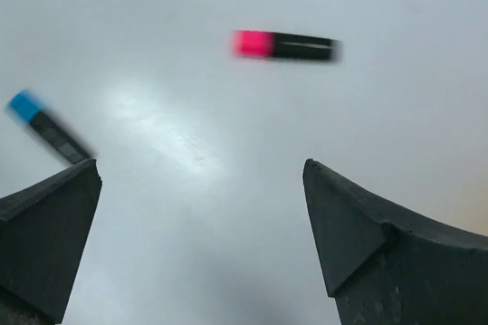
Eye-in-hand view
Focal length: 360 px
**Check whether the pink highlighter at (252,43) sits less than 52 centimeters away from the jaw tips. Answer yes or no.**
yes

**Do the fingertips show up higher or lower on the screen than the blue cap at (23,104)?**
lower

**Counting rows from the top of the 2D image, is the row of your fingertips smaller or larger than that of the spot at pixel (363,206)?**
smaller

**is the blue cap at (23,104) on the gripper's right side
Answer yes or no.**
no

